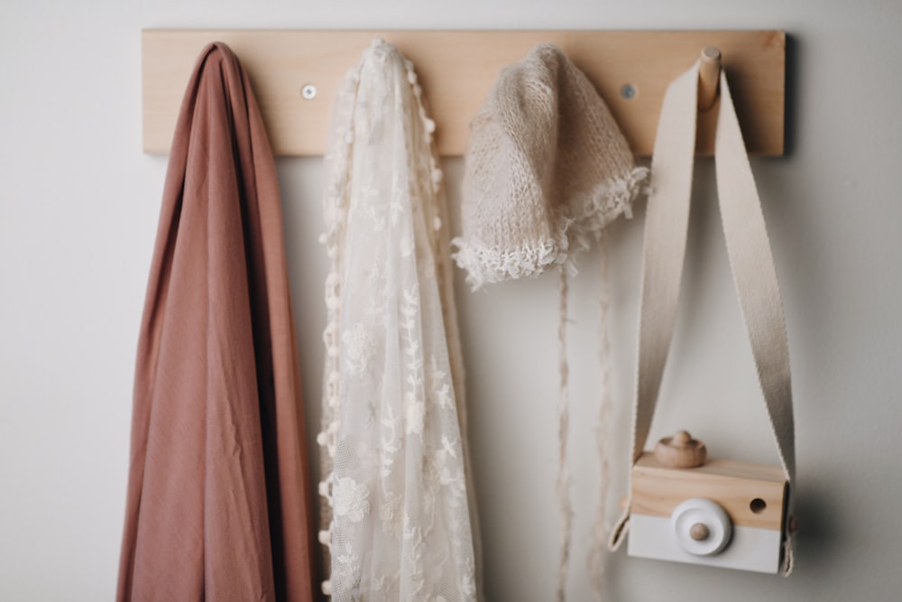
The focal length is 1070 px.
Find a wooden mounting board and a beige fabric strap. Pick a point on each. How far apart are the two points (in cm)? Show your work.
Wooden mounting board: pixel (466, 79), depth ≈ 71.9 cm
Beige fabric strap: pixel (740, 265), depth ≈ 69.6 cm
Difference across the image ≈ 21.8 cm
Depth difference = 71.9 - 69.6 = 2.3 cm
Straight-line distance = √(difference across the image² + depth difference²) = √(21.8² + 2.3²) = 21.9 cm
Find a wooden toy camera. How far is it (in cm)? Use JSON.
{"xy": [707, 508], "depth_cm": 67.5}
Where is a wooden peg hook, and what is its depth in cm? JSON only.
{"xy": [708, 78], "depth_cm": 68.6}
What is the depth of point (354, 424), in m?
0.682
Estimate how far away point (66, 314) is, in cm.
75.4
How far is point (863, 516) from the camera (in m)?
0.742
